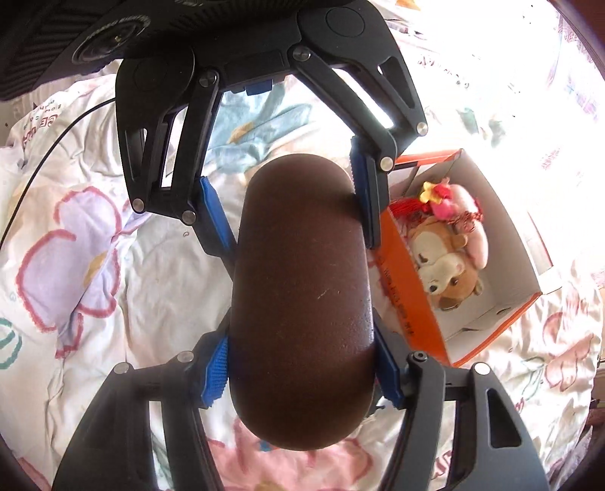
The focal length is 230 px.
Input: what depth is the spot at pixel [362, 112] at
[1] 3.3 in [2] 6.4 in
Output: 1
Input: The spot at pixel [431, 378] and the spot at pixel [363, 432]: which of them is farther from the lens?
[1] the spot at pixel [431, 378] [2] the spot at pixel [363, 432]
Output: 2
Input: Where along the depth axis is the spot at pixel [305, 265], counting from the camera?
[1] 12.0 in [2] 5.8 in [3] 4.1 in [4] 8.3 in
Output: 3
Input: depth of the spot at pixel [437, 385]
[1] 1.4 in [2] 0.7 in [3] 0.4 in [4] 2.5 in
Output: 4
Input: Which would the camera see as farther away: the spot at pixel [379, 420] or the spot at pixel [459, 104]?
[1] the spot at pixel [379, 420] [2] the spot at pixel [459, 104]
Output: 2
